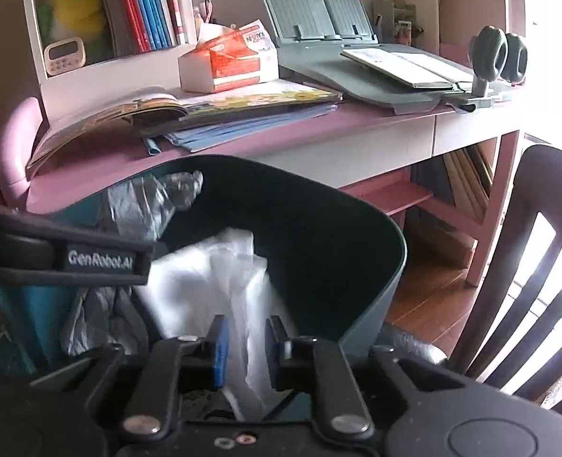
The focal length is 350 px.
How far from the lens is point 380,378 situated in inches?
2.94

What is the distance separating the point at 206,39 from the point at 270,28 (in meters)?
0.34

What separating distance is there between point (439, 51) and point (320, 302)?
100.9 cm

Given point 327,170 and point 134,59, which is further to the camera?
point 134,59

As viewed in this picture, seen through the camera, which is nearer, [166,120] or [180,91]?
[166,120]

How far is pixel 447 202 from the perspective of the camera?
46.06 inches

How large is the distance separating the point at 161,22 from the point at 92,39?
5.33 inches

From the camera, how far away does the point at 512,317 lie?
31.1 centimetres

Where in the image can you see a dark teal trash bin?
(367, 251)

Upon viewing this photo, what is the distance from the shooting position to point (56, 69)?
1.545 feet

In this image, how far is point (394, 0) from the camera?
89.2 centimetres

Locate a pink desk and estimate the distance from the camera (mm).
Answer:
(372, 123), 409 mm

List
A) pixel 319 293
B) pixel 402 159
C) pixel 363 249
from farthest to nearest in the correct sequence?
pixel 402 159, pixel 319 293, pixel 363 249

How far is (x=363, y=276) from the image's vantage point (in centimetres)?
24.0

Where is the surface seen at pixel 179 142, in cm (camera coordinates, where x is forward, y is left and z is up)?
(32.8, 9.9, 8.6)

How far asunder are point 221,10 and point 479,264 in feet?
3.74

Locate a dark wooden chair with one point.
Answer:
[561, 274]

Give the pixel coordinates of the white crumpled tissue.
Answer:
[226, 279]

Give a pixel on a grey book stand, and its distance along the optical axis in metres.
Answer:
[321, 64], 0.536 metres

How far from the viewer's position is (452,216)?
1148 millimetres

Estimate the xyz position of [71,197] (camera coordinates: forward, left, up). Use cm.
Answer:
(26.4, 18.1, 2.8)

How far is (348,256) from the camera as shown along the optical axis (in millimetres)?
251

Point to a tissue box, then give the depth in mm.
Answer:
(231, 62), 439 mm
